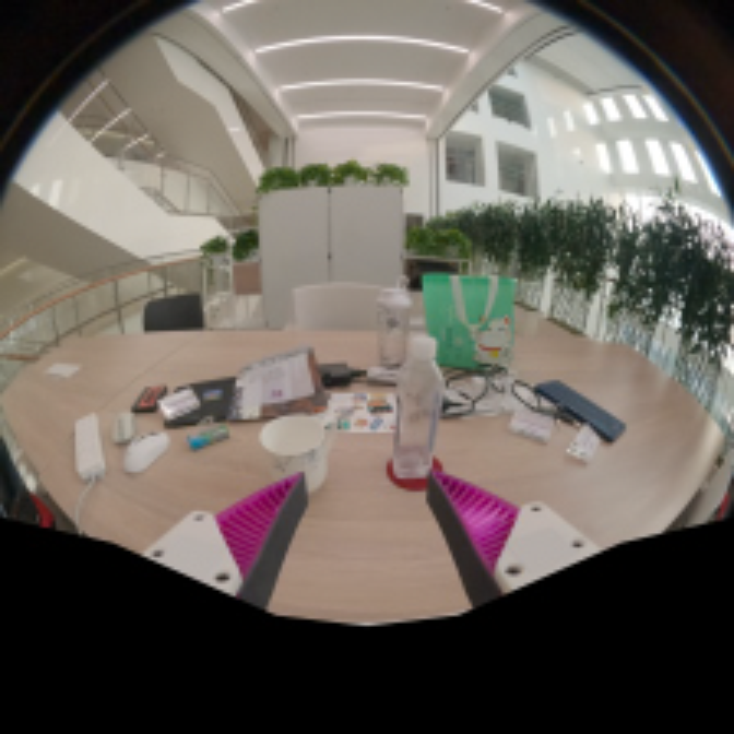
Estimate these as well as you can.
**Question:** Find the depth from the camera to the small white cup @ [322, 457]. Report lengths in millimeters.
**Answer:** 358 mm

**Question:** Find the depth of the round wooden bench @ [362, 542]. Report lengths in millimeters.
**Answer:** 305 mm

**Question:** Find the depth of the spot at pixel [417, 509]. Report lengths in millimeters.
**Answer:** 354 mm

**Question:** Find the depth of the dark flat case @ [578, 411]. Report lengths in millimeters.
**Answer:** 551 mm

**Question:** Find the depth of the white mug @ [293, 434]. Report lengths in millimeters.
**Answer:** 399 mm

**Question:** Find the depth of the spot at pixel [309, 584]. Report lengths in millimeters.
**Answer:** 242 mm

